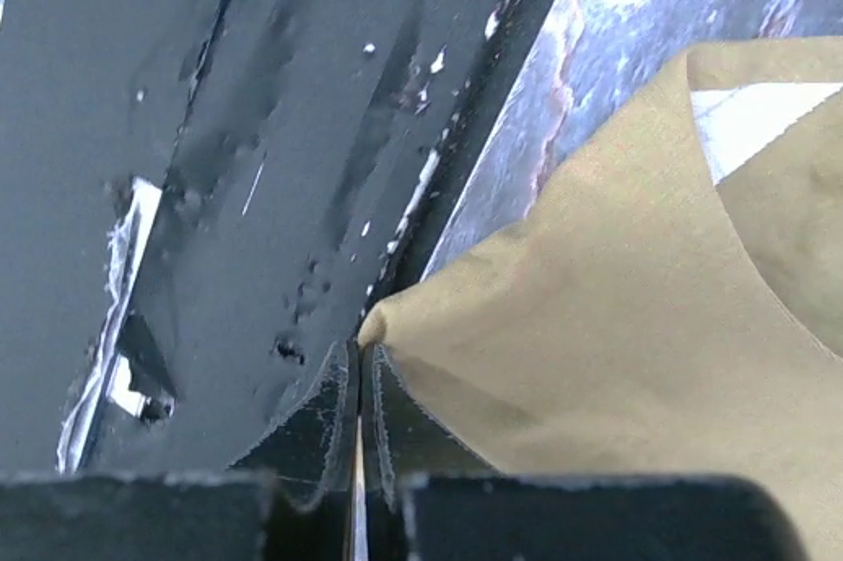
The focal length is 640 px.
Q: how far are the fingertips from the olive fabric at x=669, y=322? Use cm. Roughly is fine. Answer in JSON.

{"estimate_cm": 7}

